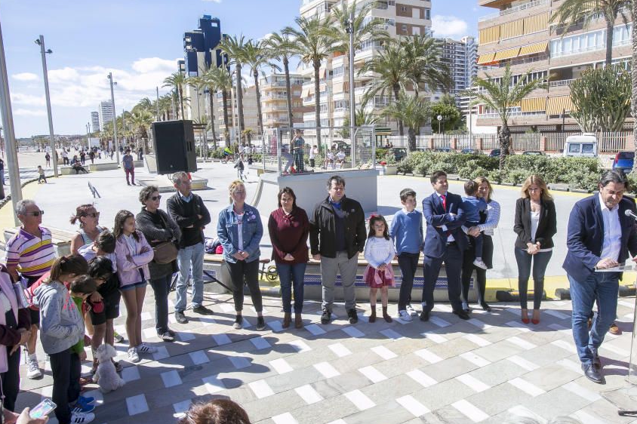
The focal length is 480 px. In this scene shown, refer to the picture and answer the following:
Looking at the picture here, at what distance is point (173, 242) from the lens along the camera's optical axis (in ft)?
18.4

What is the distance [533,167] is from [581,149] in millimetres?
7947

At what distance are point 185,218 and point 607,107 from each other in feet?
99.8

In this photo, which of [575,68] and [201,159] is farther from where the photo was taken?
[201,159]

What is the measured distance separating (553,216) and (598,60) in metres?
41.2

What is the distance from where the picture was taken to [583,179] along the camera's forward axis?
17959 mm

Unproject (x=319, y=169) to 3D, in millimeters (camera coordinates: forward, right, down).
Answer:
(14771, 38, -1314)

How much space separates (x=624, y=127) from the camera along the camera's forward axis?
34.8 meters

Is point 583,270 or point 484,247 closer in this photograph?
point 583,270

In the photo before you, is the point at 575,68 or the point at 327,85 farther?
the point at 327,85

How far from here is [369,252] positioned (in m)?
5.96

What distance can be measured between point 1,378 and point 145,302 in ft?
10.9

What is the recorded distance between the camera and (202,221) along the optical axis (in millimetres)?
6284

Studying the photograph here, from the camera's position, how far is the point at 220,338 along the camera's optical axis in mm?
5567

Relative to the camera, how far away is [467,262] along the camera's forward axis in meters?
6.04

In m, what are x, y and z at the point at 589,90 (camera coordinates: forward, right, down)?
(28.91, 16.59, -7.45)

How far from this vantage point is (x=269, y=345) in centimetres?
533

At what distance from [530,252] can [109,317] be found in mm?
4551

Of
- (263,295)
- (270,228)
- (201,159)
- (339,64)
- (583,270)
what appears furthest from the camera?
(339,64)

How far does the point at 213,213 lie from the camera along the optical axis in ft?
49.5

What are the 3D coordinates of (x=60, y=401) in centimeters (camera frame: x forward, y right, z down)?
(370, -199, 147)

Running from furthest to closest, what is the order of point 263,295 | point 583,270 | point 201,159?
point 201,159, point 263,295, point 583,270

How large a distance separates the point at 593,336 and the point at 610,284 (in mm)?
523
